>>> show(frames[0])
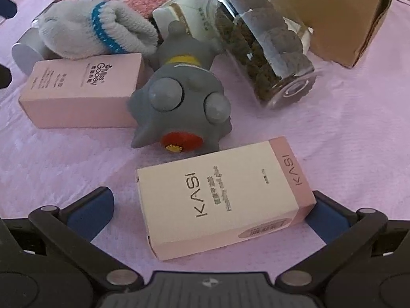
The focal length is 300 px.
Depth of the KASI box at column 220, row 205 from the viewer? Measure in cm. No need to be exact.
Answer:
13
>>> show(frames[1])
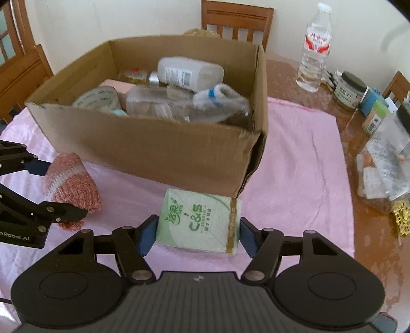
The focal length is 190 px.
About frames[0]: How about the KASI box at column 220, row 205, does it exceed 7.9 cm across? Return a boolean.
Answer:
false
